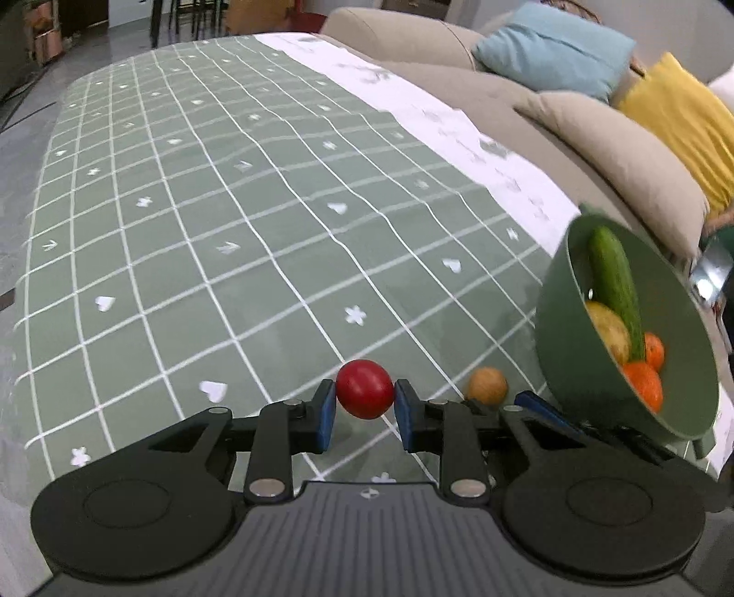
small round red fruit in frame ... yes
